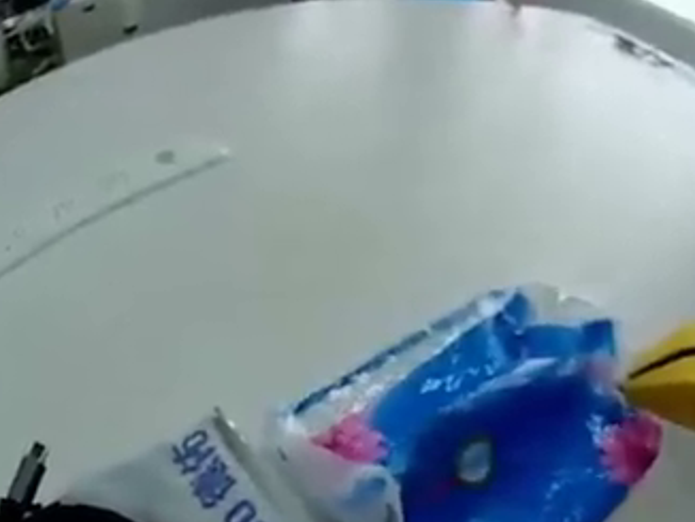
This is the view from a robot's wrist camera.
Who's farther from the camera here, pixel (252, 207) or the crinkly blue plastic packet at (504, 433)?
The farther one is pixel (252, 207).

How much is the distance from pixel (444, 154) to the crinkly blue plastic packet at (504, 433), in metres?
About 0.238 metres apart.

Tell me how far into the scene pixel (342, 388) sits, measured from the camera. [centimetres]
Somewhere near 17.4 centimetres.

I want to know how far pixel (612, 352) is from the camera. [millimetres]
It's roughly 165 millimetres from the lens.

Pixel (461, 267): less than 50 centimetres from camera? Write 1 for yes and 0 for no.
1

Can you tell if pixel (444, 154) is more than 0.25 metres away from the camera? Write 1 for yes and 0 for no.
1

